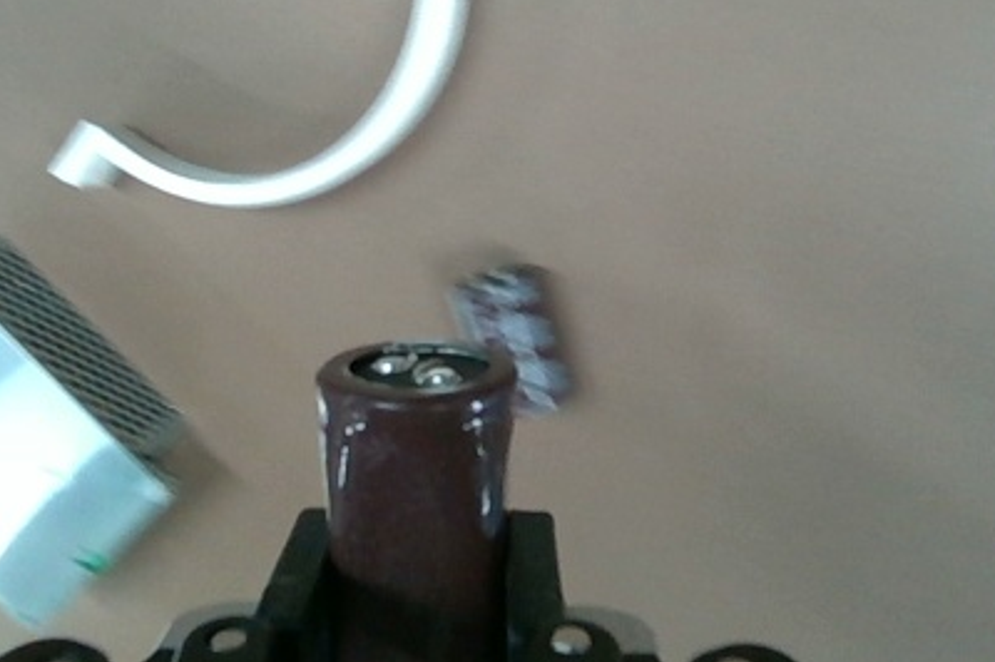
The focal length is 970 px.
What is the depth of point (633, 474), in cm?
35.9
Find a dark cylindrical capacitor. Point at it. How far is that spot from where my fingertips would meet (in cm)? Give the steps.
Where the fingertips would meet: pixel (422, 599), depth ~ 16.4 cm
Dark cylindrical capacitor: pixel (416, 416), depth ~ 13.7 cm
Ahead = object depth - fingertip depth = 13.7 - 16.4 = -2.7 cm
Right of the fingertips ~ 0.1 cm
Down from the fingertips ~ -3.6 cm
Distance = sqrt(ahead**2 + right**2 + down**2) = sqrt((-2.7)**2 + 0.1**2 + (-3.6)**2) = 4.5 cm
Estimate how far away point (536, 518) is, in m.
0.156
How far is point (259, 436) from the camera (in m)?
0.387
